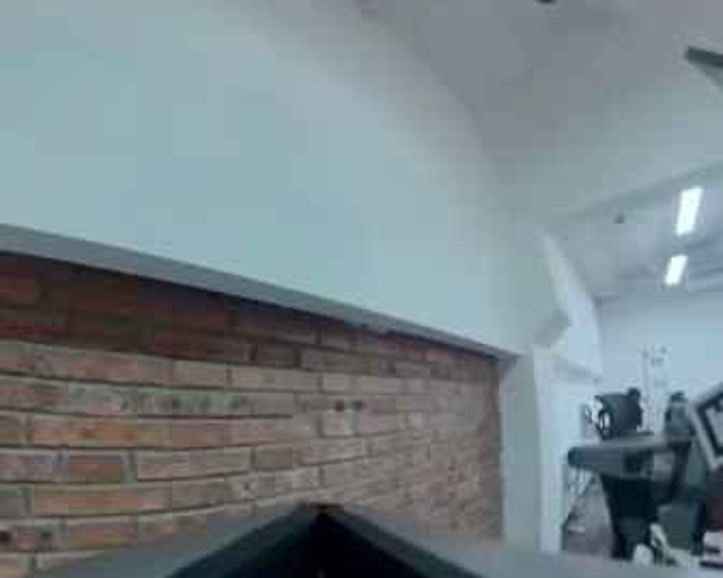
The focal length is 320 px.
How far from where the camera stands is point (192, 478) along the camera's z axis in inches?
18.70

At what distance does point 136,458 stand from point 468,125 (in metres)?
2.37

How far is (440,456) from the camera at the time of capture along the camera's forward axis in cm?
106.1

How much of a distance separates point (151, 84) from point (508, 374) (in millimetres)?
1777

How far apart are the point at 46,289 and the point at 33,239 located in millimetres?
112

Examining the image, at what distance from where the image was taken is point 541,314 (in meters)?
1.56

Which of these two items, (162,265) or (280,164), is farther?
(280,164)

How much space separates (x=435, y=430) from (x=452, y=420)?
0.14 metres

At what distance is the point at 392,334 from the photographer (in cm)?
103.6

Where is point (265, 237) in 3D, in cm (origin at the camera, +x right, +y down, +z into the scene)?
(-17.8, -10.1, 60.5)

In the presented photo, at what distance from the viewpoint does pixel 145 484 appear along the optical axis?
1.352 ft

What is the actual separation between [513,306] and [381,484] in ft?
3.83

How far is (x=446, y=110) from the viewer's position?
179.5 centimetres

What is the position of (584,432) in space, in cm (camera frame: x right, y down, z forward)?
(270.6, 157.8, 332.9)

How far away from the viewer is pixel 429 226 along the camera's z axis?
1.12 m

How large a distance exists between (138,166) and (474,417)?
1438mm

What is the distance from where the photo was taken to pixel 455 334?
41.55 inches

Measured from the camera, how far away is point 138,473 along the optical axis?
1.351 ft

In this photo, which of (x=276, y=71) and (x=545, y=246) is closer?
(x=276, y=71)

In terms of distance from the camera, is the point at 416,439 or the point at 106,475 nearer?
the point at 106,475

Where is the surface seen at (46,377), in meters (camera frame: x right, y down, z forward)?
(-0.490, 0.118, 0.358)

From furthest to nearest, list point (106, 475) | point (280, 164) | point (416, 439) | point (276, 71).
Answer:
point (416, 439), point (276, 71), point (280, 164), point (106, 475)

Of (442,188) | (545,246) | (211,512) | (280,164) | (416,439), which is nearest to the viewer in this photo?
(211,512)
